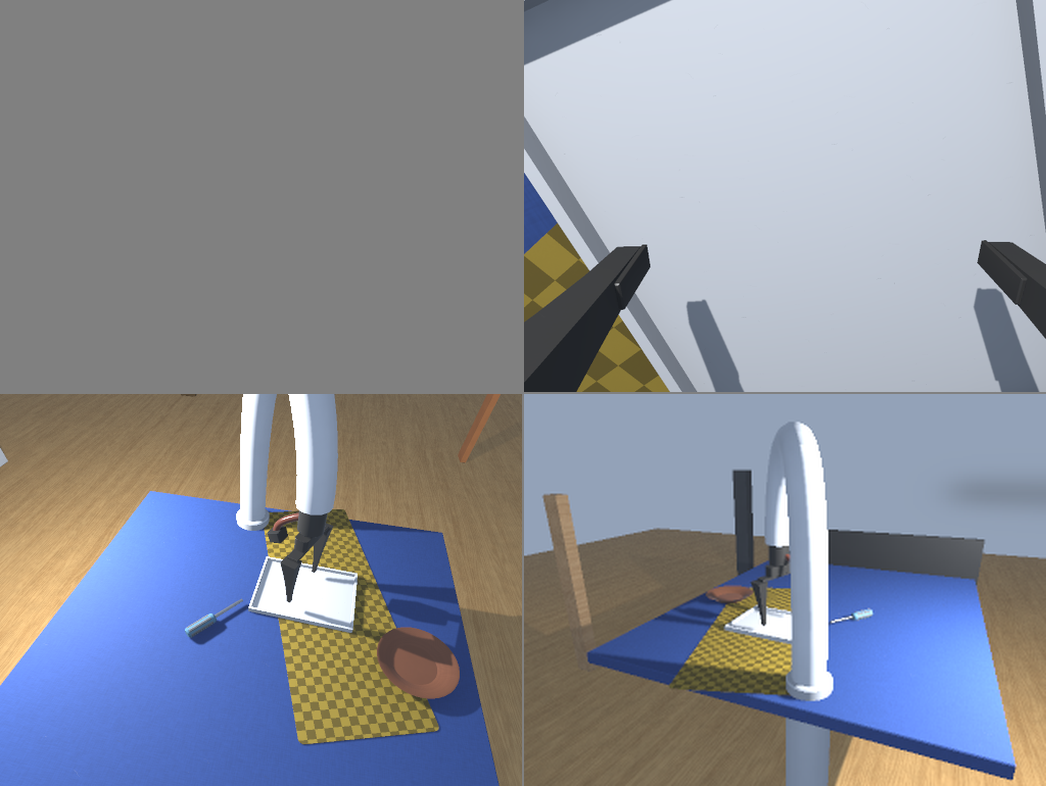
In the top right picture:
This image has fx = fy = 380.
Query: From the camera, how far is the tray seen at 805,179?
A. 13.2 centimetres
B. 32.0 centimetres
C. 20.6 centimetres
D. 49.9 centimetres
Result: A. 13.2 centimetres
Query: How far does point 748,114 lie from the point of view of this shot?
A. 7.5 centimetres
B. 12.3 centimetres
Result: B. 12.3 centimetres
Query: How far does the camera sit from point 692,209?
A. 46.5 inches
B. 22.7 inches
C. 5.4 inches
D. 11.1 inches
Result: C. 5.4 inches
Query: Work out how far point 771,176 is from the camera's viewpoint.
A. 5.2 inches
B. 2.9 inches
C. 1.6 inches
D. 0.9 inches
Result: A. 5.2 inches
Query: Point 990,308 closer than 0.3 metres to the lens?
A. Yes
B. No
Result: A. Yes
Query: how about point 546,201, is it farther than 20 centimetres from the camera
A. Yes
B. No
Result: B. No
